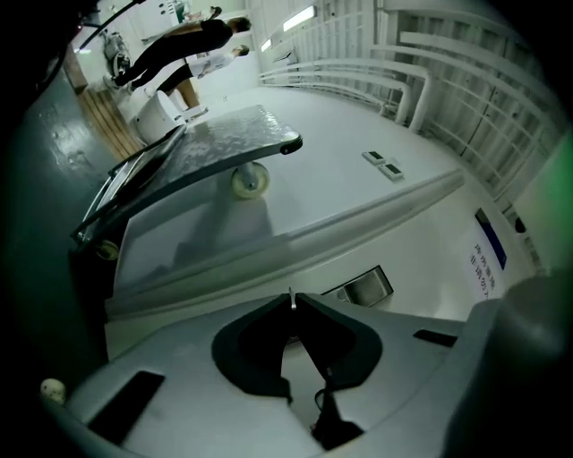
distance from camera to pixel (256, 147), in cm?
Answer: It's roughly 28.9 cm from the lens.
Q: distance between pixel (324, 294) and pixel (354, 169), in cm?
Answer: 47.2 cm or so.
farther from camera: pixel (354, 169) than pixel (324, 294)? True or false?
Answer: true
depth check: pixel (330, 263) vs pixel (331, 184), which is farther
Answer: My answer is pixel (331, 184).
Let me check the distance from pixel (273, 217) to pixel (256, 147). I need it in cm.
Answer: Around 20.0 cm.
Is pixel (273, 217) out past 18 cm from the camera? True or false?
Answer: true
